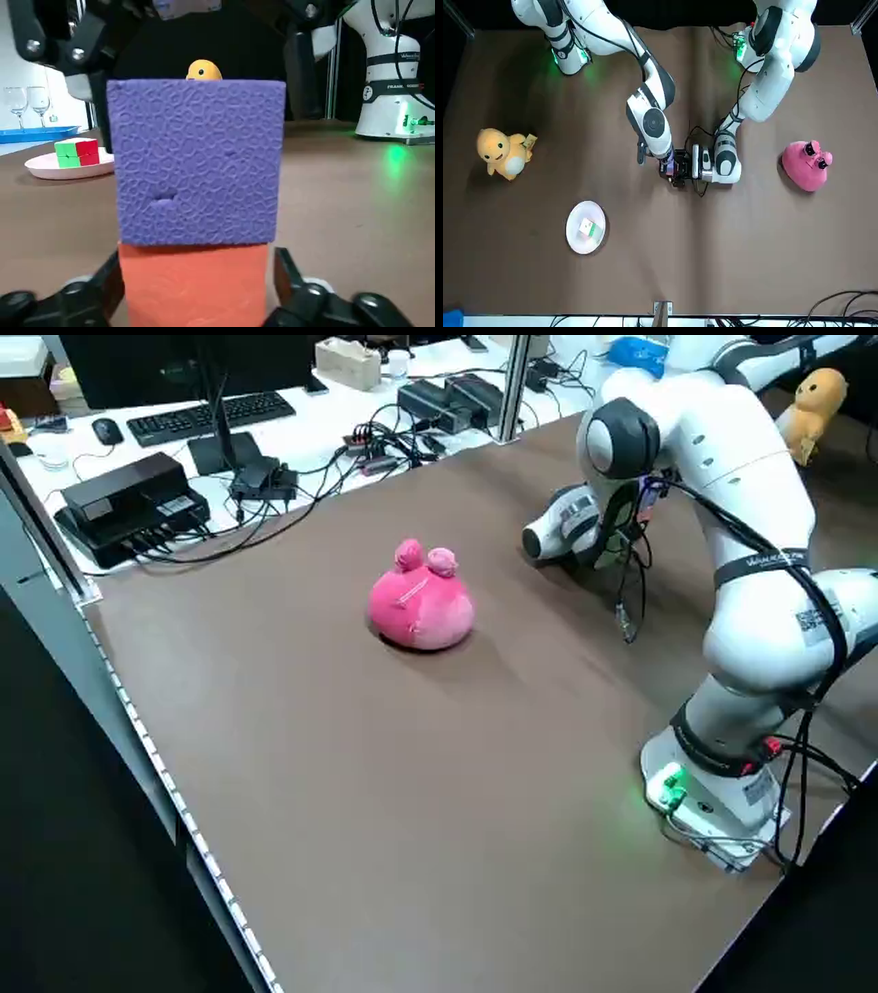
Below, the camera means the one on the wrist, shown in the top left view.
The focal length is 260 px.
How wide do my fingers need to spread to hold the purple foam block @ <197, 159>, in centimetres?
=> I'd estimate 6 centimetres.
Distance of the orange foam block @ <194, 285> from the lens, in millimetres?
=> I'd say 108 millimetres.
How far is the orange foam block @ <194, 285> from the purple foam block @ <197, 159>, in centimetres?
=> 5 centimetres
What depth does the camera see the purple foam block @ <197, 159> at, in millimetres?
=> I'd say 96 millimetres.
